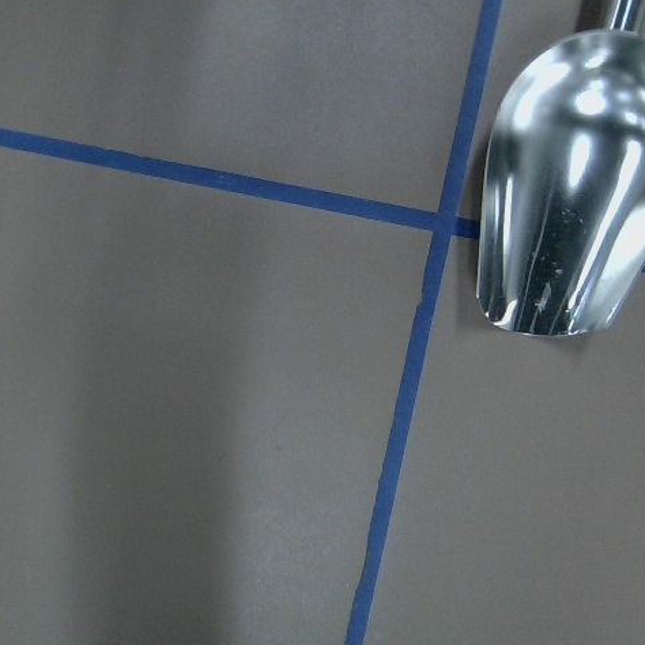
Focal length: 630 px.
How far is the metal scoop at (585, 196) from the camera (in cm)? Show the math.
Physical size ~ 14.5 cm
Opposite edges: (576, 333), (598, 30)
Size in the image = sqrt((598 - 576)**2 + (333 - 30)**2) = 304 px
Depth = focal length * physical size / size in the image = 630 * 14.5 / 304 = 30.0 cm
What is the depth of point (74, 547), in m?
0.354
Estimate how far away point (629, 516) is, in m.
0.340
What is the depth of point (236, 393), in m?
0.348
